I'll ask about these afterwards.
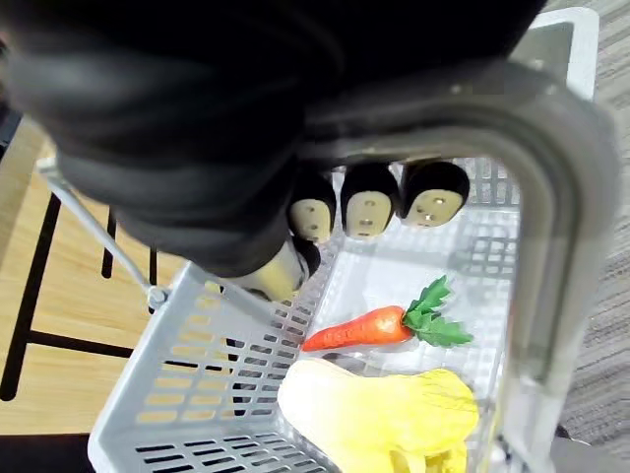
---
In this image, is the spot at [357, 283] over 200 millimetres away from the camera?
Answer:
Yes.
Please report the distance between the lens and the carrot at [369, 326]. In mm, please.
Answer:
Approximately 312 millimetres.
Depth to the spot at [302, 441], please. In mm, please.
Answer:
Approximately 311 millimetres.
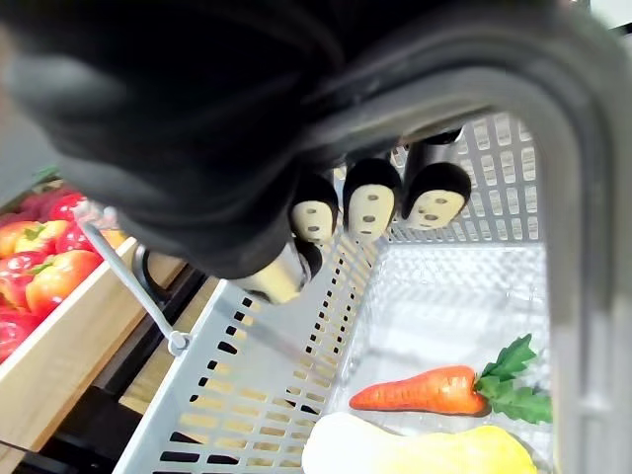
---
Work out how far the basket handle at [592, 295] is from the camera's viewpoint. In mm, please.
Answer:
Approximately 47 millimetres.
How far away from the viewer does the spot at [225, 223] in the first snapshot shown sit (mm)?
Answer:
Approximately 63 millimetres.
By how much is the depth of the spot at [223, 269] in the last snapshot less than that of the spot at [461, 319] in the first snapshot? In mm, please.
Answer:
222 millimetres.
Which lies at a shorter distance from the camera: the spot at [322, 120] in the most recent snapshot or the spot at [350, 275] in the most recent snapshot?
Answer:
The spot at [322, 120] in the most recent snapshot.
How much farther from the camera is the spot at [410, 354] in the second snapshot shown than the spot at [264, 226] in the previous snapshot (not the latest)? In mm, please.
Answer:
215 millimetres.
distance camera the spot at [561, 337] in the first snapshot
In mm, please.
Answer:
Approximately 65 millimetres.
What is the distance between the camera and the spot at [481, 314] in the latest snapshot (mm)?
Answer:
Approximately 272 millimetres.
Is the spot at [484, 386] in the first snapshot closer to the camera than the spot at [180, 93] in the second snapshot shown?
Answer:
No.
